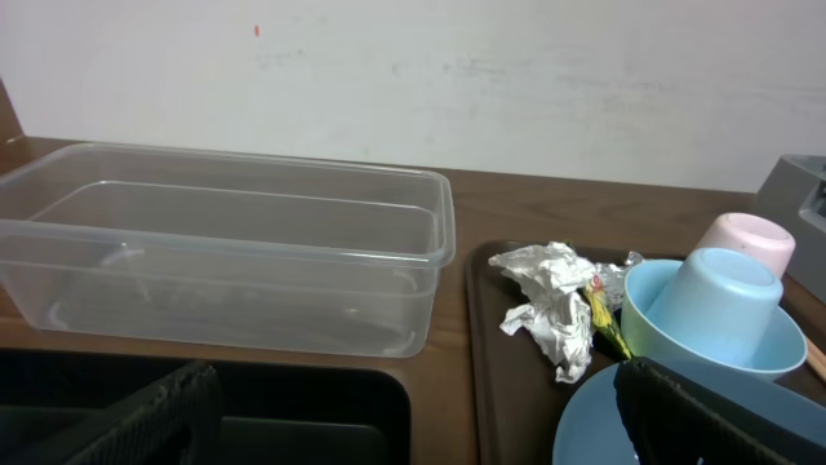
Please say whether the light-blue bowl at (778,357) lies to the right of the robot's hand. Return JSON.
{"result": true}
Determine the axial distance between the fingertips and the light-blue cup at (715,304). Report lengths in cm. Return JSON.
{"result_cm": 15.6}
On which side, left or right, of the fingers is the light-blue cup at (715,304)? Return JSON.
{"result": "right"}
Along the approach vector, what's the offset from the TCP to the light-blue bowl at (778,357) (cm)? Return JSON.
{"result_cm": 14.5}
